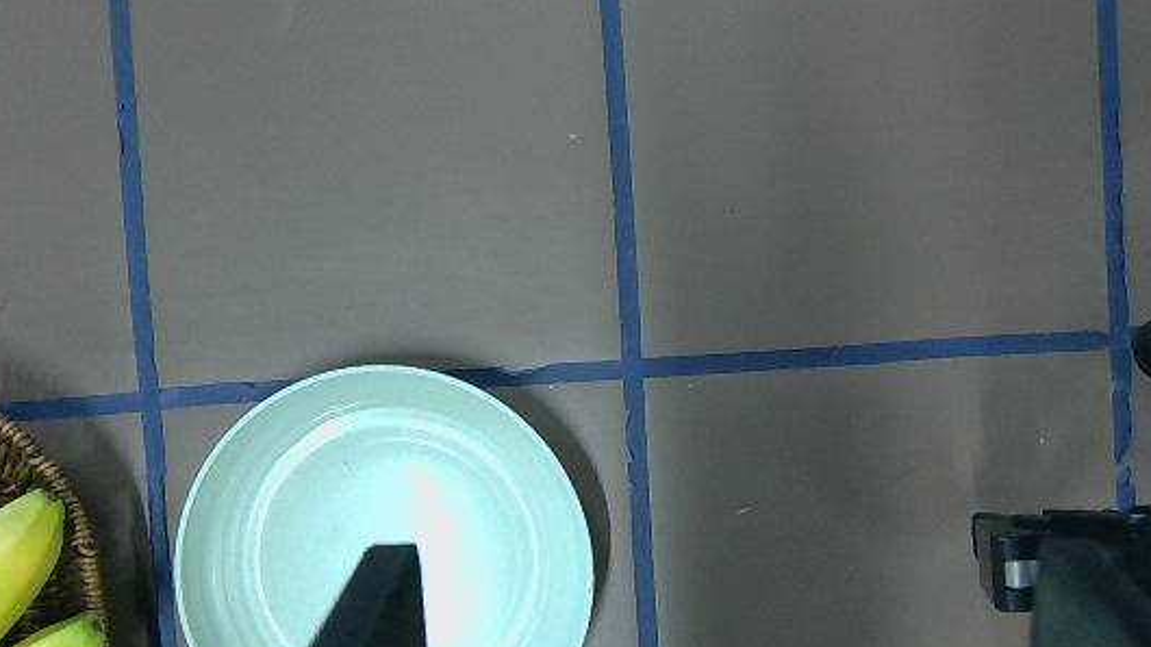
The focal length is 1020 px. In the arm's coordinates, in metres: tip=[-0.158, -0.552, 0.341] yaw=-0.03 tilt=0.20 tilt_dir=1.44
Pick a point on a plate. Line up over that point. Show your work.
Plate: at (355, 459)
Spot straight below the gripper: (681, 392)
Error right in the image ≈ -0.159 m
Error up in the image ≈ -0.030 m
Image right, in the arm's axes = (cos(yaw), sin(yaw)) = (cos(-0.03), sin(-0.03)) = (1.000, -0.030)
Image up, in the arm's axes = (-sin(yaw), cos(yaw)) = (0.030, 1.000)
Move = error right · image right + error up · image up = -0.159 · (1.000, -0.030) + (-0.030) · (0.030, 1.000) = (-0.160, -0.025) m
Goal = tip + move = (-0.158, -0.552) + (-0.160, -0.025) = (-0.318, -0.577) m
Length of the move = √((-0.160)² + (-0.025)²) = 0.162 m
Lined up before moving (within 0.02 m)? 0.162 ≥ 0.02, so no
